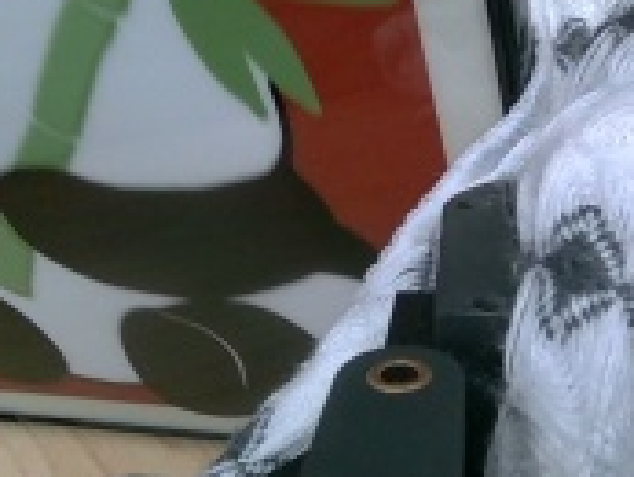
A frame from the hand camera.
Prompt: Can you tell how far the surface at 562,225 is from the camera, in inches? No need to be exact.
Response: 3 inches

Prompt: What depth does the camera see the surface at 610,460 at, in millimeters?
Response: 66 millimeters

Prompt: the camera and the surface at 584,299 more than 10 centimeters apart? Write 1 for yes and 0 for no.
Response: 0

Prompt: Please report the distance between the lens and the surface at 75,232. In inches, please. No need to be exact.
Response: 7 inches

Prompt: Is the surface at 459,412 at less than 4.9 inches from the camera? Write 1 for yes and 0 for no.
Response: 1

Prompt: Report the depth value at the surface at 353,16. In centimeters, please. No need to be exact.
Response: 11 centimeters

